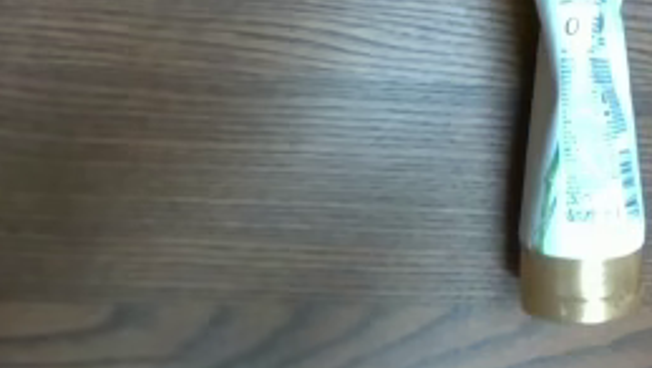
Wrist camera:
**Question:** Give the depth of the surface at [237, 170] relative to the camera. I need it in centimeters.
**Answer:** 32.8

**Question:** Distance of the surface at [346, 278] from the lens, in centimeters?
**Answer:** 33.3

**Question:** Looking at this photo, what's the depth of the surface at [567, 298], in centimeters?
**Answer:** 28.9

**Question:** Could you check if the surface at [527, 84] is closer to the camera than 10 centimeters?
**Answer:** No

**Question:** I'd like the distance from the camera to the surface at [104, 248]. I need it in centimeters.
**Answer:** 33.1

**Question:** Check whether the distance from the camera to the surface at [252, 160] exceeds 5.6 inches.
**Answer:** Yes

